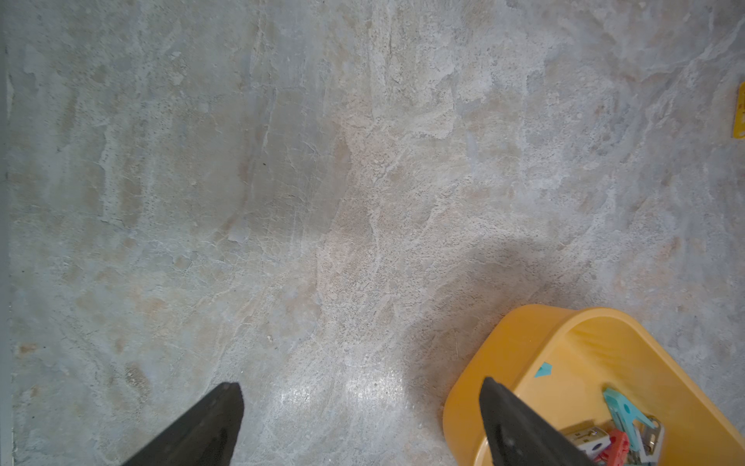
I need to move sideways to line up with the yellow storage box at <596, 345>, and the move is twenty centimetres to the right.
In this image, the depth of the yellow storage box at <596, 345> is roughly twenty-two centimetres.
